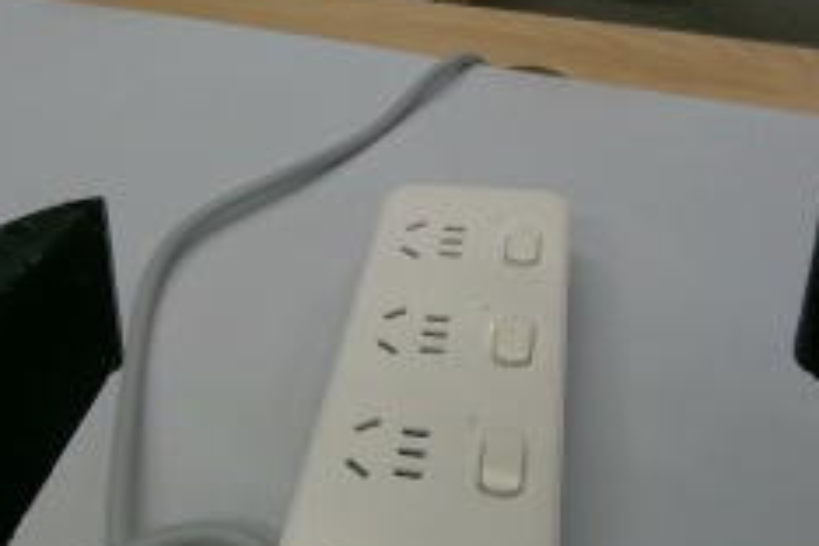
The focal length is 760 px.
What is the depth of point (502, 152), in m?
0.353
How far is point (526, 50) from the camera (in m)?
0.453
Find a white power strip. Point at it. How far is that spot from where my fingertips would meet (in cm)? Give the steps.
Where the fingertips would meet: pixel (450, 218), depth ≈ 11.2 cm
White power strip: pixel (425, 516), depth ≈ 19.6 cm
Forward = object depth − fingertip depth = 19.6 − 11.2 = 8.4 cm
Right of the fingertips ≈ 0.0 cm
Down from the fingertips ≈ 8.2 cm
Straight-line distance = √(forward² + right² + down²) = √(8.4² + 0.0² + 8.2²) = 11.7 cm
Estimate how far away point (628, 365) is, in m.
0.258
